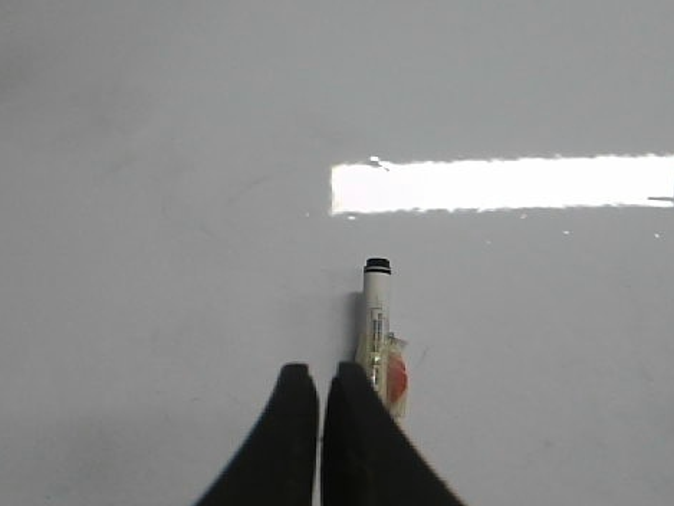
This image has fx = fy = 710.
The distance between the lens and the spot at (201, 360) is 15.8 inches.
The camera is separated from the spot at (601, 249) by 17.3 inches.
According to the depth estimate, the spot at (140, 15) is 18.8 inches from the camera.
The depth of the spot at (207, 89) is 18.1 inches.
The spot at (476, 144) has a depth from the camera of 18.1 inches.
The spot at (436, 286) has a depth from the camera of 16.7 inches.
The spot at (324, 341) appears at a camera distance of 16.1 inches.
